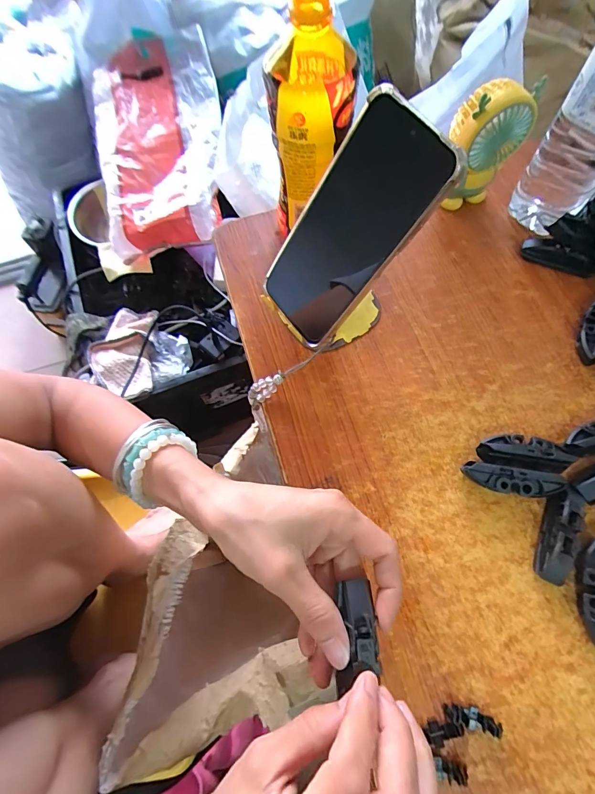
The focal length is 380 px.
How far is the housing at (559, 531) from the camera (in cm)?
27.8
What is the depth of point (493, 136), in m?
0.344
